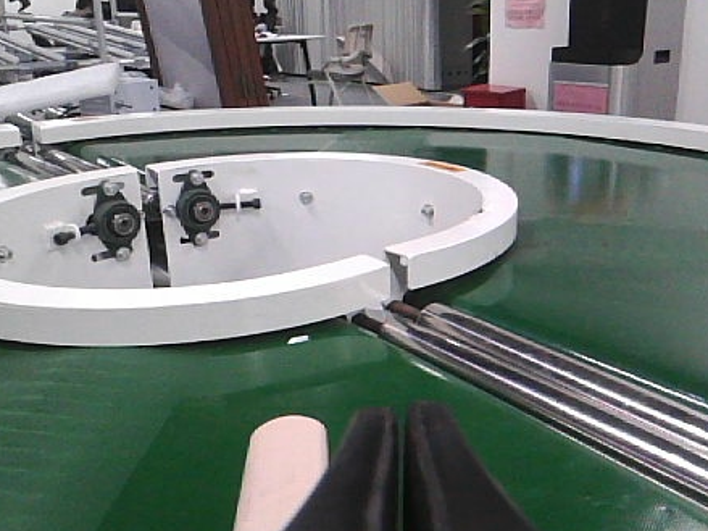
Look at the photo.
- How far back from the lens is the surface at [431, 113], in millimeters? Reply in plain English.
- The surface at [431, 113] has a depth from the camera of 1663 mm.
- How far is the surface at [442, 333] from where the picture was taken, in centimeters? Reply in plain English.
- The surface at [442, 333] lies at roughly 64.0 cm from the camera.
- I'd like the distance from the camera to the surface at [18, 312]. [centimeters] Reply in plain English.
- Looking through the camera, the surface at [18, 312] is about 62.7 cm away.
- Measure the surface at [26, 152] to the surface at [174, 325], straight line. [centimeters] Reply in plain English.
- The distance of the surface at [26, 152] from the surface at [174, 325] is about 98.2 cm.
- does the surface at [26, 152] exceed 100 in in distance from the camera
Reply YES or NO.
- NO
